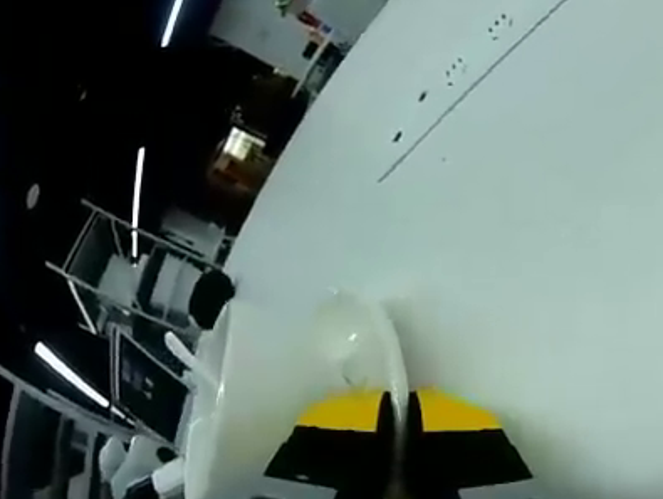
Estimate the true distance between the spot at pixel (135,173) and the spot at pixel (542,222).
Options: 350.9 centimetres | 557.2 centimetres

557.2 centimetres

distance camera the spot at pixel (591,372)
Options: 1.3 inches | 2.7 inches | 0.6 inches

2.7 inches

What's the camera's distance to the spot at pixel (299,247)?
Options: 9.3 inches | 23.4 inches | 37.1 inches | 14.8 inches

14.8 inches

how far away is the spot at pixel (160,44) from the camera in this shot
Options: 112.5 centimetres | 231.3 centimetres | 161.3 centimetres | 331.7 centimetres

331.7 centimetres

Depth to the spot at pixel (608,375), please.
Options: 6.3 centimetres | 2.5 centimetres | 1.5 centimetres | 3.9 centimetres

6.3 centimetres

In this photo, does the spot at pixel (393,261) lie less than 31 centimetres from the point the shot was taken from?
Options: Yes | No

Yes

